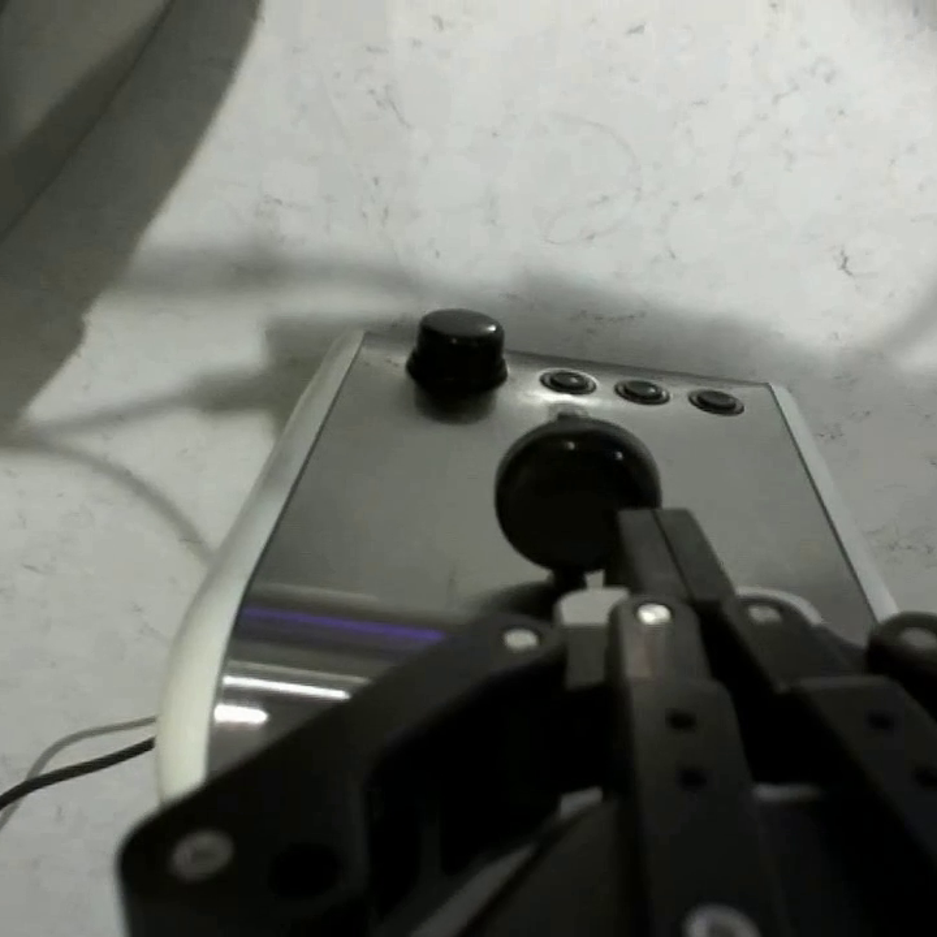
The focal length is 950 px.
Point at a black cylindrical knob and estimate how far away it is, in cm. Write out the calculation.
Position in the image: (458, 352)
Endpoints: (410, 353), (504, 353)
Apparent span = 504 - 410 = 94 px
True span ≈ 2.7 cm
Depth = focal length × true span / apparent span = 950 × 2.7 / 94 = 27.3 cm
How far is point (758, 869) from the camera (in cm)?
7.5
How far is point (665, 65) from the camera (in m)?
0.282
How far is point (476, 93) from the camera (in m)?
0.289
